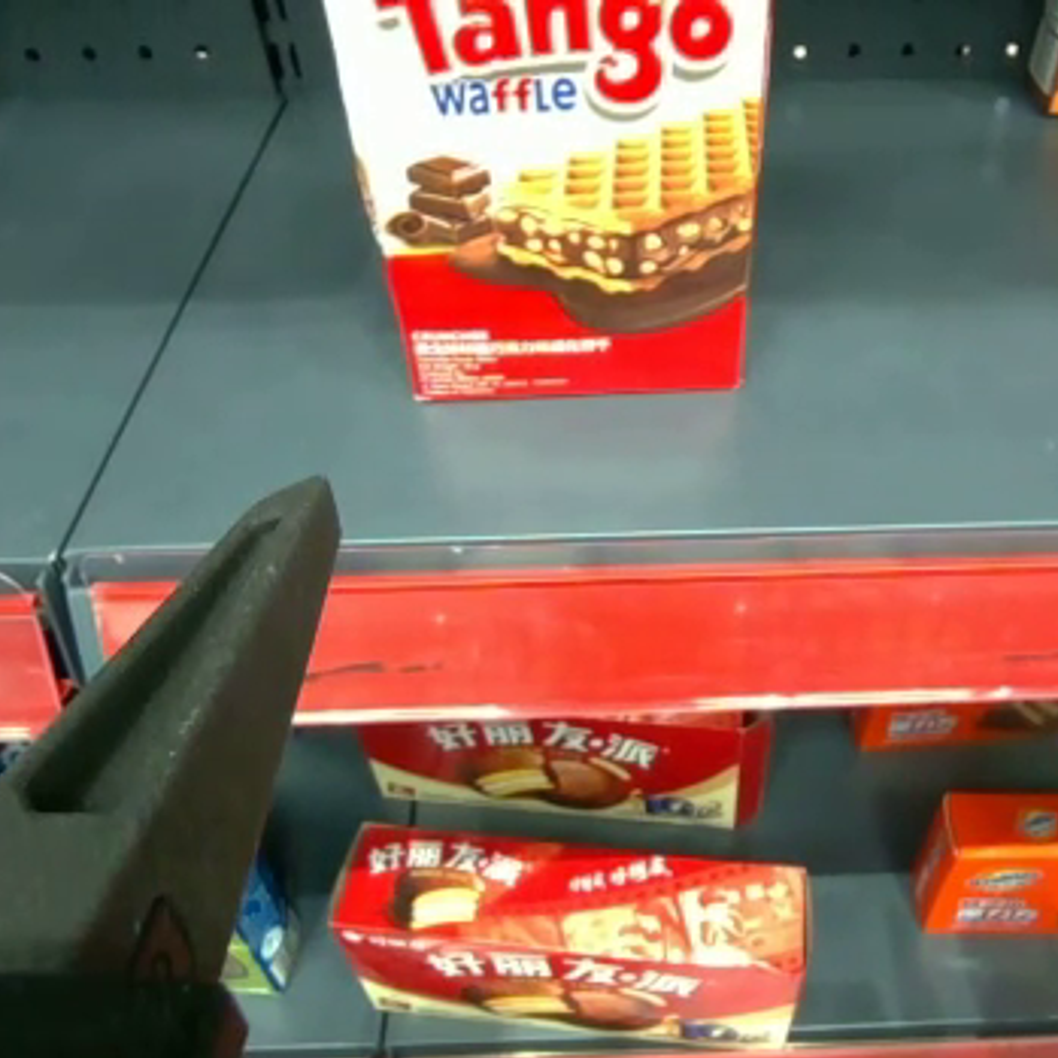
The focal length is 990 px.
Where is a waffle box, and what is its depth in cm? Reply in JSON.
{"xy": [610, 941], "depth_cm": 46.6}
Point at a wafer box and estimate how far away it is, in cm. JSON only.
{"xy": [1041, 865], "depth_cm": 52.4}
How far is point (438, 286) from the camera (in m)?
0.244
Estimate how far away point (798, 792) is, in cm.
62.1
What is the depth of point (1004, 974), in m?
0.554
